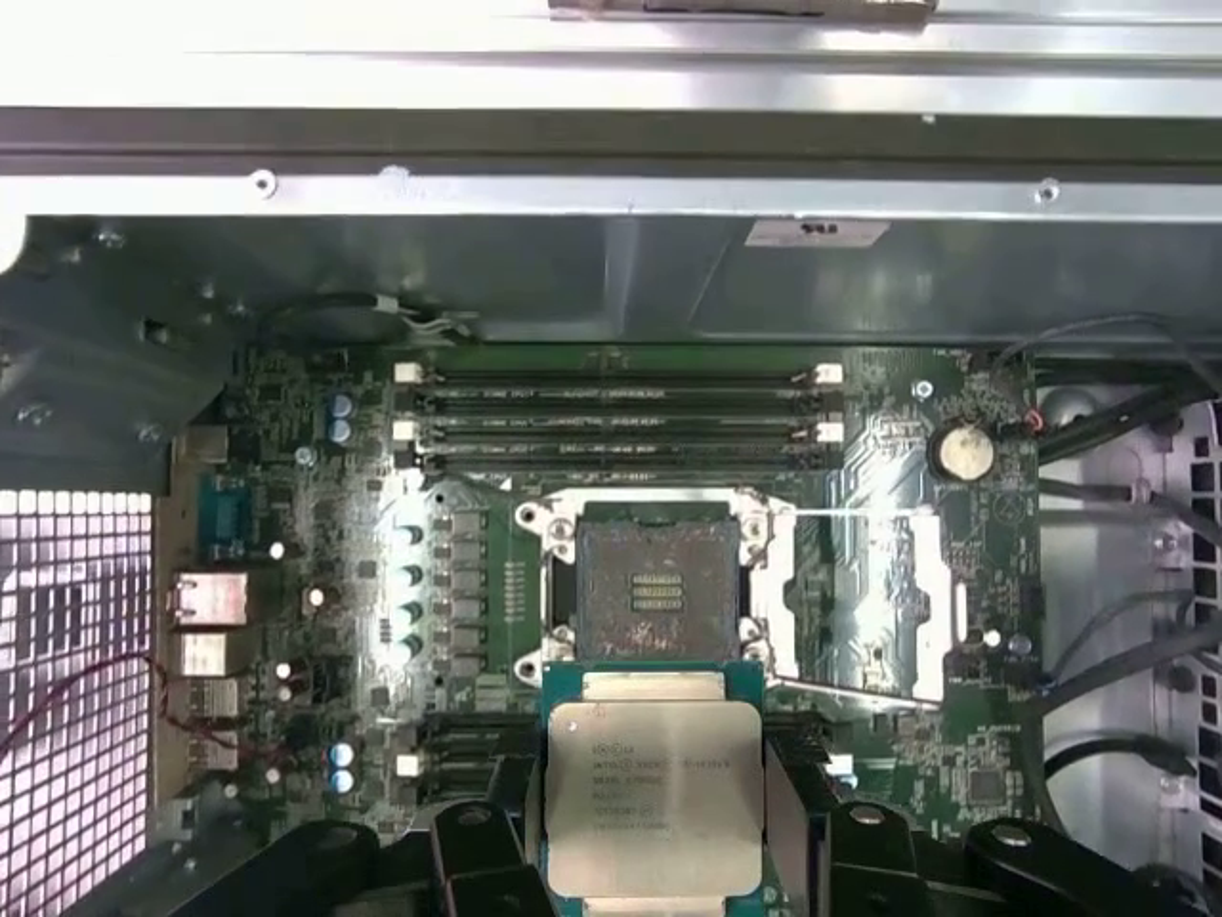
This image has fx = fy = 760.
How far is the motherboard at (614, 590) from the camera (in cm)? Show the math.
Actual span ≈ 30.1 cm
Edges: (180, 592), (1039, 589)
Span in pixels = √((1039 - 180)² + (592 - 589)²) = 859 px
Depth = focal length · actual span / span in pixels = 760 · 30.1 / 859 = 26.6 cm
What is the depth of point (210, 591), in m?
0.247
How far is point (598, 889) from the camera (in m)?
0.144
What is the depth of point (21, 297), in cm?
14.6
